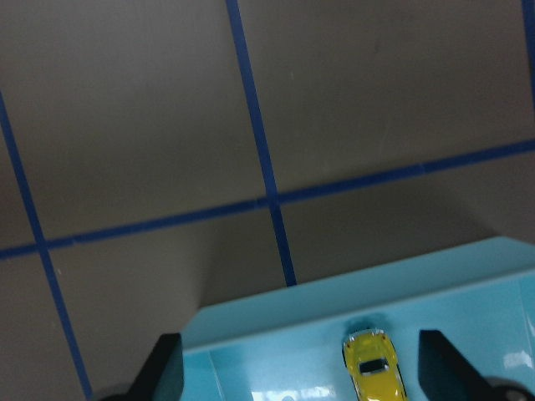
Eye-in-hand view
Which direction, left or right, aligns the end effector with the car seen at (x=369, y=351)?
right
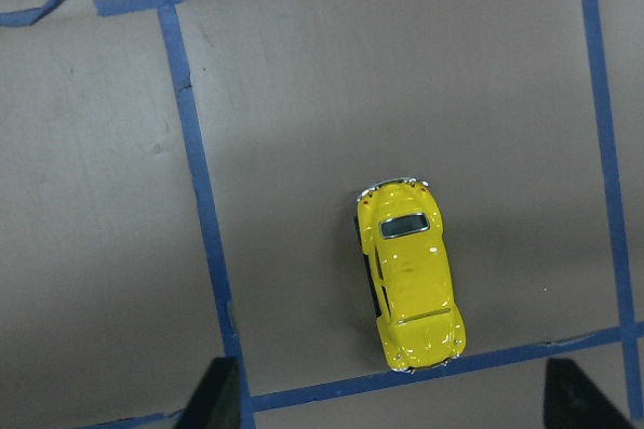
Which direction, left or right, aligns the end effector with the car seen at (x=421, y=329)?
right
